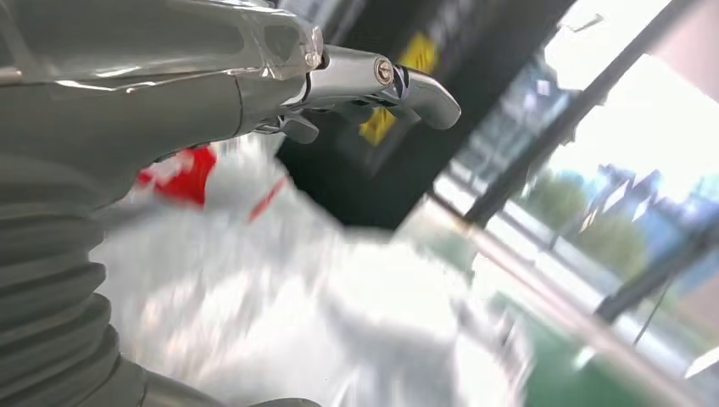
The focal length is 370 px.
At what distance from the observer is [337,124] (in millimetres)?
336

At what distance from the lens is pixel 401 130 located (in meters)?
0.32
